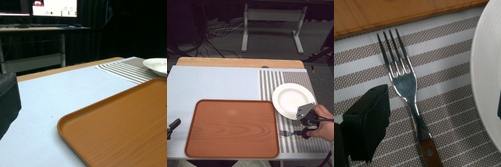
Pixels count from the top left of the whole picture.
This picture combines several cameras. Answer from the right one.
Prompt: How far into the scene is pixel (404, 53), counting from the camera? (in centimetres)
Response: 15.2

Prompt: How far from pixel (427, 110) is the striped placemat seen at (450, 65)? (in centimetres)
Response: 5.3

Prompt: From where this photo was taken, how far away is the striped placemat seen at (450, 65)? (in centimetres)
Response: 15.7

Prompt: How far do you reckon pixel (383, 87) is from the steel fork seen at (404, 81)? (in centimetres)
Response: 6.0

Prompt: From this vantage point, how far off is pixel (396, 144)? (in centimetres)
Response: 14.8

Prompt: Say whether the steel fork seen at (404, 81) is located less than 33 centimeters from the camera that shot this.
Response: Yes

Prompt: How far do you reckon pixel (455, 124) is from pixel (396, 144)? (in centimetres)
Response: 6.1

